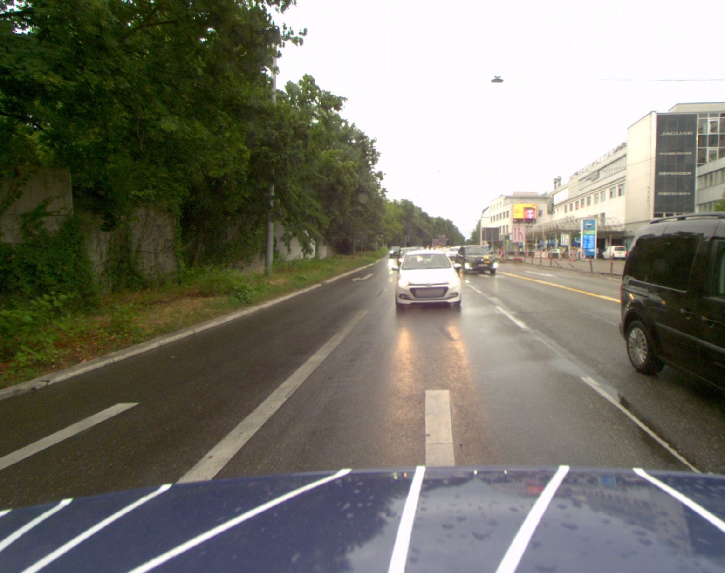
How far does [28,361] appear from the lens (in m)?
6.57

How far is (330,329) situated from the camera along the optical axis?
30.8ft

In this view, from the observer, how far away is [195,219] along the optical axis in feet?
60.0

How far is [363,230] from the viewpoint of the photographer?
1809 inches

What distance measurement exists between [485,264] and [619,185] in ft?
171

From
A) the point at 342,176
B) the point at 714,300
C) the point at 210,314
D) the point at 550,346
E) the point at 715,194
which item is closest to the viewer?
the point at 714,300

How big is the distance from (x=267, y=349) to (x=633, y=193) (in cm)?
6241

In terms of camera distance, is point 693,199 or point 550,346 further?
point 693,199

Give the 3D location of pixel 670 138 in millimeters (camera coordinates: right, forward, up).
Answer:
(38766, 47052, 18511)

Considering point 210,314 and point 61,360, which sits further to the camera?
point 210,314

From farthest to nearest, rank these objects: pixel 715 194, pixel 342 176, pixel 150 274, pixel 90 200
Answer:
pixel 715 194, pixel 342 176, pixel 150 274, pixel 90 200

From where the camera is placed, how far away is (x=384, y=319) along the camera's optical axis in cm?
1016

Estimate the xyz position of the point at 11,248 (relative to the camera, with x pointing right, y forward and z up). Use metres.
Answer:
(-6.66, 9.28, 0.78)

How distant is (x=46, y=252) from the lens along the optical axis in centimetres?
937

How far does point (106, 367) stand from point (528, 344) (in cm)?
662

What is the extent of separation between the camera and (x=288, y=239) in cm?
2492

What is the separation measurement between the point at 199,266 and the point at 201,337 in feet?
33.6

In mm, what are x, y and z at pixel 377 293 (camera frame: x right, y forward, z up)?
(676, 15714, -208)

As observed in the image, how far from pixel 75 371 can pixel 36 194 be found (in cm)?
454

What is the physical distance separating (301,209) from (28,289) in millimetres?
16711

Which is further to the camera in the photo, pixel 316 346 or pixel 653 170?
pixel 653 170

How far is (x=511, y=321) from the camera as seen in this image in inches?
352

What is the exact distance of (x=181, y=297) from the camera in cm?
1317
